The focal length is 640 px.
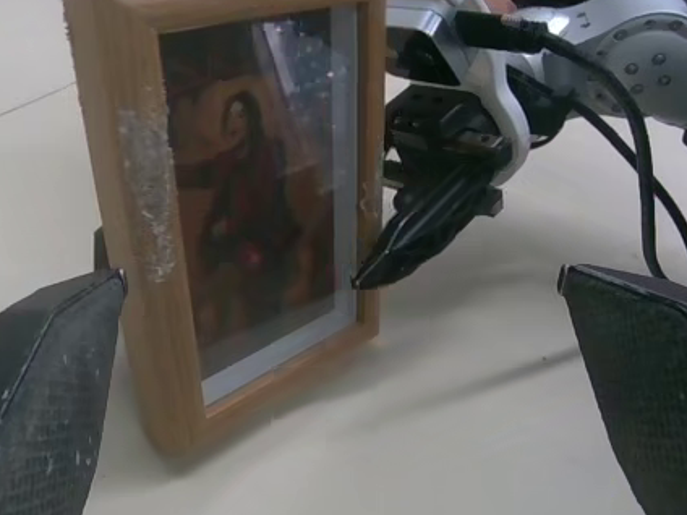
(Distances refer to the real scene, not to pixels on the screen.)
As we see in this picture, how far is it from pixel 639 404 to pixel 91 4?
0.148m

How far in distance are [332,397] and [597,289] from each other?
0.198m

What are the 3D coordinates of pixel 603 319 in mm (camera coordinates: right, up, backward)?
(36, -9, -94)

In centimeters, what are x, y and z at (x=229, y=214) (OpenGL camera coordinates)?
(-3.9, 1.5, -21.4)

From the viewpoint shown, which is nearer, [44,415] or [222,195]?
[44,415]

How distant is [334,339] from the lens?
0.272 meters

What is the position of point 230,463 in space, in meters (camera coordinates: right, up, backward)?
(-0.044, -0.080, -0.246)

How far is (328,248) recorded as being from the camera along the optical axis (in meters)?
0.255

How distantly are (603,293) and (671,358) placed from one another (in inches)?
0.65

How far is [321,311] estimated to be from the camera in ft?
0.868

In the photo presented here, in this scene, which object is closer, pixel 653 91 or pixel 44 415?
pixel 44 415

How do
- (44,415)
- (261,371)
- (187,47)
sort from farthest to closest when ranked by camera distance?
(261,371) → (187,47) → (44,415)

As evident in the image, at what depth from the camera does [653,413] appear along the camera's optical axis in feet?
0.271

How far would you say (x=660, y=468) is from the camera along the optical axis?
0.082 meters

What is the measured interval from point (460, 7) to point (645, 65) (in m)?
0.112

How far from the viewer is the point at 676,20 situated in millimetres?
304

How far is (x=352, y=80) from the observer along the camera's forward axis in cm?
23.0

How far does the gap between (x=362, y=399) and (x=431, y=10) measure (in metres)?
0.165

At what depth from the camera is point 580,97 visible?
1.041ft

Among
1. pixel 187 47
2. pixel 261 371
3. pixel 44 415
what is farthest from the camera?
pixel 261 371

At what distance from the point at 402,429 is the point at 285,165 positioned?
0.419ft

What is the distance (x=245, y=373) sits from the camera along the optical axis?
0.242 meters

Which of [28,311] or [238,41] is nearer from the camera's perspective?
[28,311]
